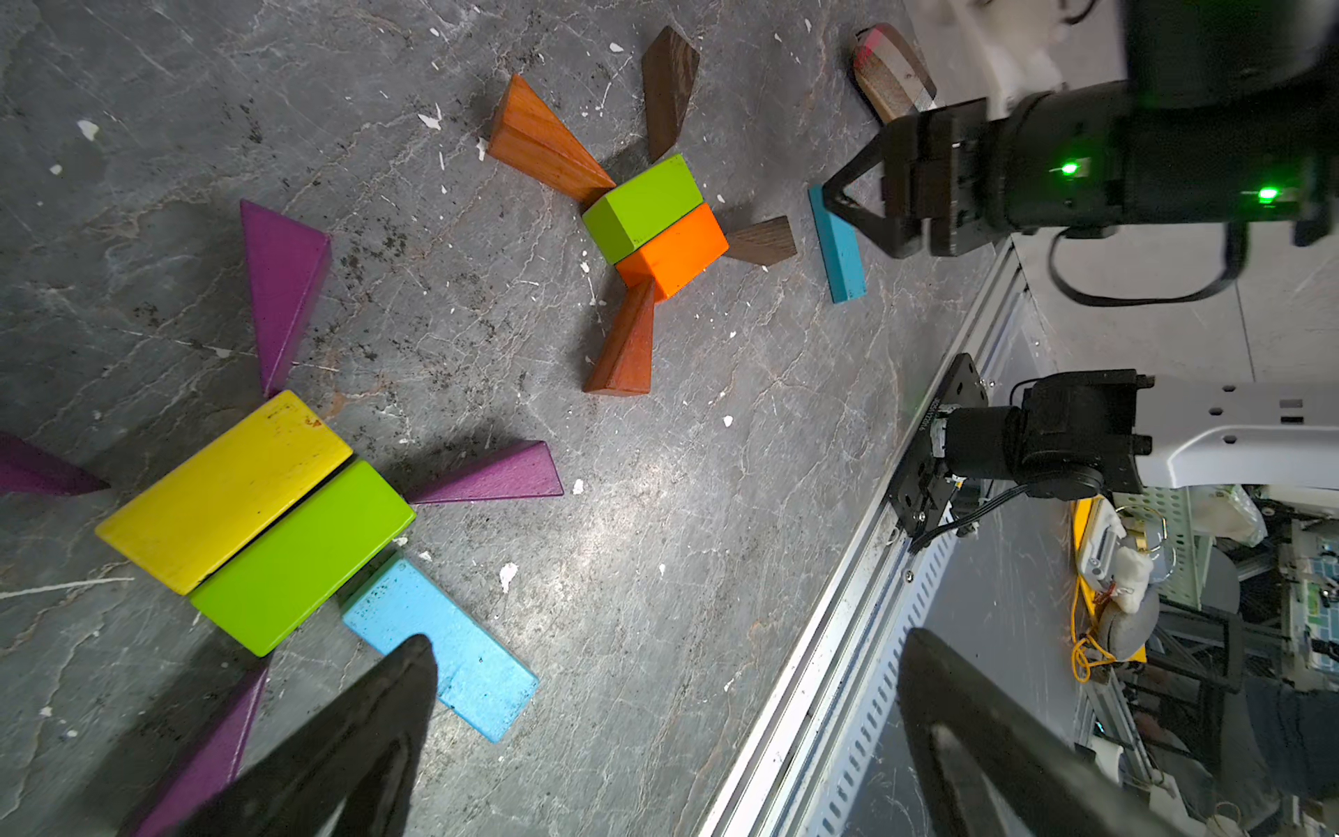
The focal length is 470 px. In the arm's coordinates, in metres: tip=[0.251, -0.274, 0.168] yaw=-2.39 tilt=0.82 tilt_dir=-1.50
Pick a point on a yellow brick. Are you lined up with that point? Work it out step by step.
Yellow brick: pixel (183, 527)
Where the gripper would land if lowered vertically: (488, 554)
Error right in the picture ≈ -0.098 m
Error up in the picture ≈ 0.022 m
Picture right, in the arm's axes = (cos(yaw), sin(yaw)) = (cos(-2.39), sin(-2.39)) = (-0.731, -0.683)
Picture up, in the arm's axes = (-sin(yaw), cos(yaw)) = (0.683, -0.731)
Move = error right × picture right + error up × picture up = -0.098 × (-0.731, -0.683) + 0.022 × (0.683, -0.731) = (0.087, 0.051) m
New position = tip + move = (0.251, -0.274) + (0.087, 0.051) = (0.338, -0.223) m
Length of the move = √(0.087² + 0.051²) = 0.101 m
Lined up (within 0.02 m)? 0.101 ≥ 0.02, so no
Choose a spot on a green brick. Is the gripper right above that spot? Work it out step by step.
Green brick: pixel (309, 553)
Where the gripper would land if lowered vertically: (488, 554)
Error right in the picture ≈ -0.066 m
Error up in the picture ≈ 0.011 m
Picture right, in the arm's axes = (cos(yaw), sin(yaw)) = (cos(-2.39), sin(-2.39)) = (-0.731, -0.683)
Picture up, in the arm's axes = (-sin(yaw), cos(yaw)) = (0.683, -0.731)
Move = error right × picture right + error up × picture up = -0.066 × (-0.731, -0.683) + 0.011 × (0.683, -0.731) = (0.056, 0.037) m
New position = tip + move = (0.251, -0.274) + (0.056, 0.037) = (0.307, -0.237) m
Length of the move = √(0.056² + 0.037²) = 0.067 m
Lined up (within 0.02 m)? 0.067 ≥ 0.02, so no
